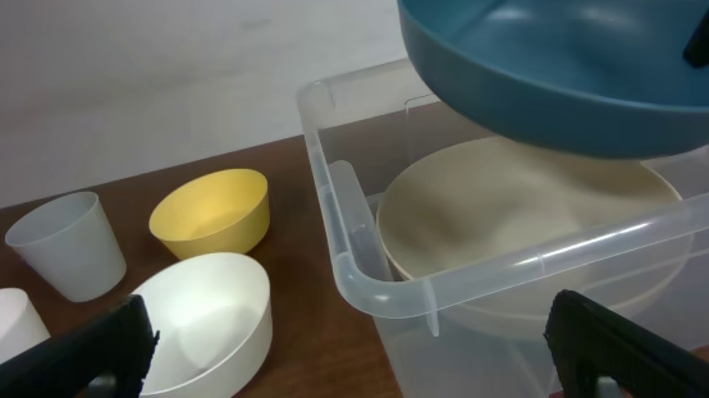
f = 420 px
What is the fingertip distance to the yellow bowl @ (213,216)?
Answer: Distance is 0.382 metres.
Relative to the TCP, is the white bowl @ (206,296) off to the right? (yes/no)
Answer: No.
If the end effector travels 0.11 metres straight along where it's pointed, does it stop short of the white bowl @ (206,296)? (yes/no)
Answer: Yes.
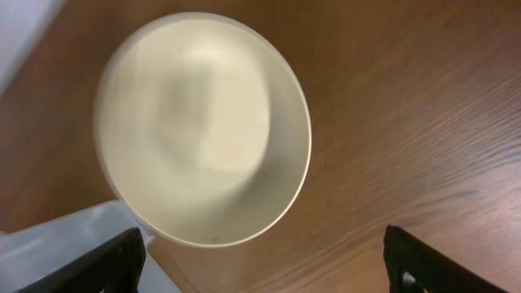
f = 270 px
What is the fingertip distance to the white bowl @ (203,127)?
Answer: Distance is 0.208 metres.
